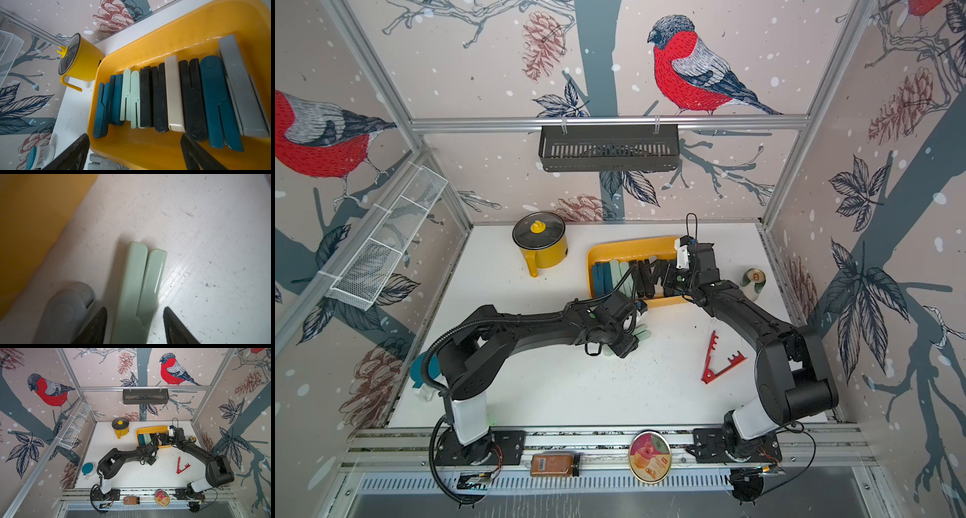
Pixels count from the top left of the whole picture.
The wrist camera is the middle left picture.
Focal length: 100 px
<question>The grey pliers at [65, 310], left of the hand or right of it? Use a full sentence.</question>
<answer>With the gripper as reference, the grey pliers at [65, 310] sit to the left.</answer>
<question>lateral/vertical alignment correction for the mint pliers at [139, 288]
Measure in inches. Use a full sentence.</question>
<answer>Centering the claw on the mint pliers at [139, 288] means moving it 0.1 inches to the right and 1.1 inches up.</answer>
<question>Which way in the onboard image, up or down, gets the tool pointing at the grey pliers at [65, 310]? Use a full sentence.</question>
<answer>To face the grey pliers at [65, 310] head-on, the arm should shift in its camera frame up.</answer>
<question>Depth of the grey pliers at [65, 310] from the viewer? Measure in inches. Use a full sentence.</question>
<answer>The distance between the lens and the grey pliers at [65, 310] is 2.9 inches.</answer>
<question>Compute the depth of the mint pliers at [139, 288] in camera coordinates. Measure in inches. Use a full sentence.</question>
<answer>The camera depth at the mint pliers at [139, 288] is 3.2 inches.</answer>
